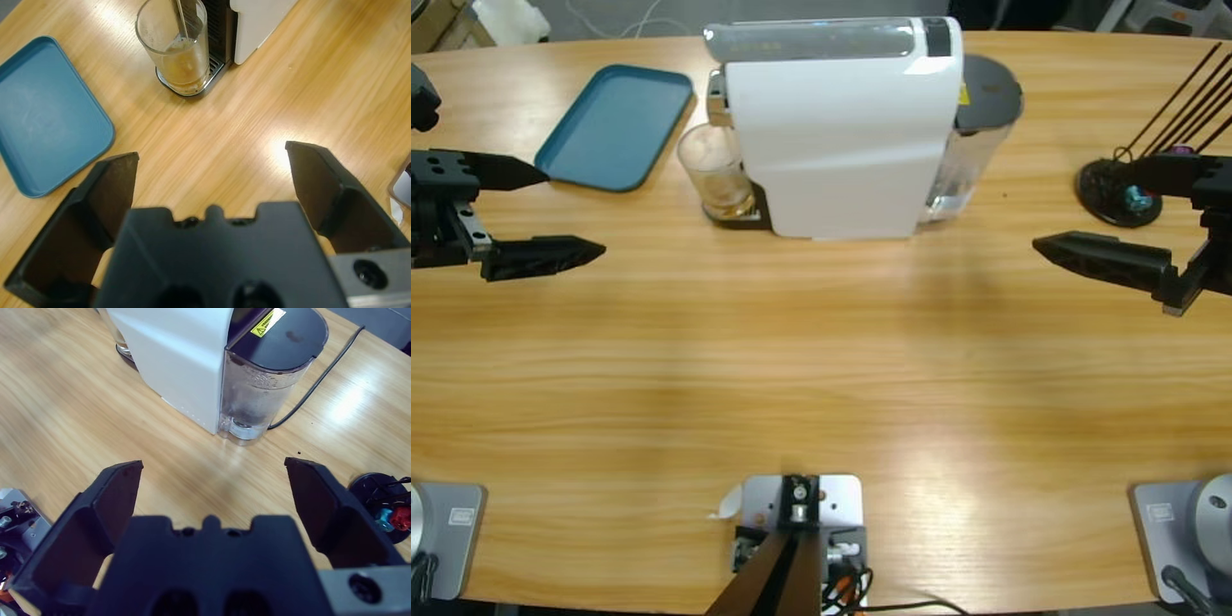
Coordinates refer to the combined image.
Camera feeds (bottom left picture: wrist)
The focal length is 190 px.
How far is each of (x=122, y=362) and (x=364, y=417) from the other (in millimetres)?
468

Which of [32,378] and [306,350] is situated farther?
[32,378]

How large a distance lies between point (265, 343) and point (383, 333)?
79.44 inches

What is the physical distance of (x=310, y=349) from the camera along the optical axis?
0.172 m

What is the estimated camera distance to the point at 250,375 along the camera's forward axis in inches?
7.04

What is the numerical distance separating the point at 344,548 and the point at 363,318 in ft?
7.159

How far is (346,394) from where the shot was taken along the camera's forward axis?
35.7 cm

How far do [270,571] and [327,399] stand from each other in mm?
401

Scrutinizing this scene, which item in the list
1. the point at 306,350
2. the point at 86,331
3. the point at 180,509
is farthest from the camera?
the point at 86,331

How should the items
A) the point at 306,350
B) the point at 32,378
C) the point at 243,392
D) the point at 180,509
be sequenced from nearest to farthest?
the point at 306,350 → the point at 243,392 → the point at 180,509 → the point at 32,378

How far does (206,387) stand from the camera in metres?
0.229

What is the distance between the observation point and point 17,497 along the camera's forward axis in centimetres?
28.6

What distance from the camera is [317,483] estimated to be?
86 millimetres

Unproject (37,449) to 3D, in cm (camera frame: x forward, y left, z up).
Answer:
(31.7, 29.4, 3.6)

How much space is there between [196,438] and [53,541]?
0.281m

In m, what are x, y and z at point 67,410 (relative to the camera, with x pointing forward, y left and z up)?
(0.339, 0.257, 0.108)

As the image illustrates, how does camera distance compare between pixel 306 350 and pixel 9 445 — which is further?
pixel 9 445

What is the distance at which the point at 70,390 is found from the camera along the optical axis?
35.2 cm

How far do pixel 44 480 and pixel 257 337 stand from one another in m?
0.364

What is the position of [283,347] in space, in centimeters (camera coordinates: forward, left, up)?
(17.3, -6.6, 11.2)

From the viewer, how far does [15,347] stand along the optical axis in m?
0.384

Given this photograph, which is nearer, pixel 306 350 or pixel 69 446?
pixel 306 350

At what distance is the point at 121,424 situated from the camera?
0.333 meters
